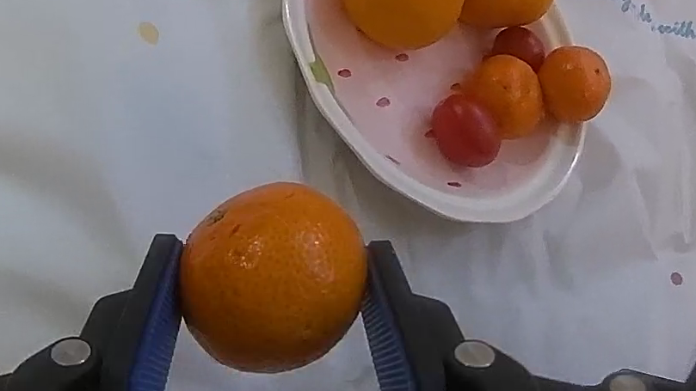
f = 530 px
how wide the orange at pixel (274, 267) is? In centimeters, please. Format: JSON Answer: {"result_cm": 3.8}
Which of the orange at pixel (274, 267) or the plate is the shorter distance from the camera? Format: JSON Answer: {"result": "orange"}
